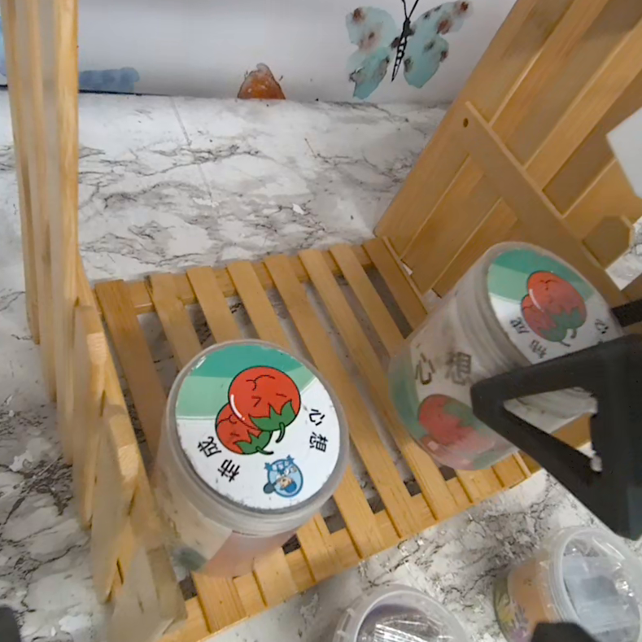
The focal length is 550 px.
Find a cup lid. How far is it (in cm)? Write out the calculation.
Pixel: (256, 419)
Edges: (217, 345), (298, 507)
Span in pixels = sqrt((298 - 217)**2 + (507 - 345)**2) = 181 px
Real span ~ 7.6 cm
Distance = focal length * real span / span in pixels = 550 * 7.6 / 181 = 23.1 cm
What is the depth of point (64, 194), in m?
0.158
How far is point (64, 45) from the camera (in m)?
0.123
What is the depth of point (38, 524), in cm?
28.9
